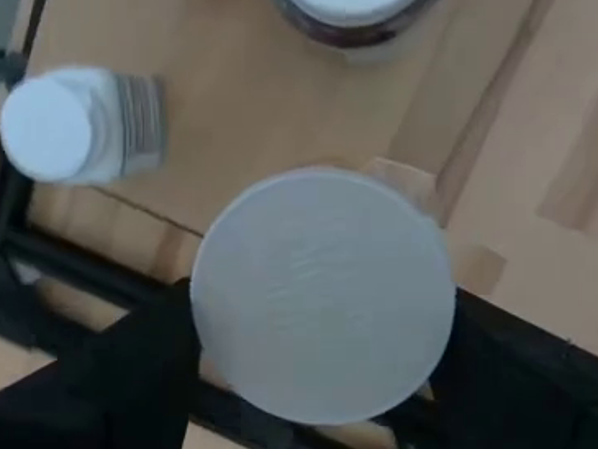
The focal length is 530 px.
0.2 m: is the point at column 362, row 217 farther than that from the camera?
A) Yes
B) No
B)
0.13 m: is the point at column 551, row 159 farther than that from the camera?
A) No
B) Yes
B)
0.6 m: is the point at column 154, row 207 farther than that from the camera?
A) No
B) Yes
A)
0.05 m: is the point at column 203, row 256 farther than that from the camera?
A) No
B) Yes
B)
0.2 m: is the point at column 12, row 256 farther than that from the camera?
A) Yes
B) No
A)
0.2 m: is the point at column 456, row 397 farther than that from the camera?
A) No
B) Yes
A)
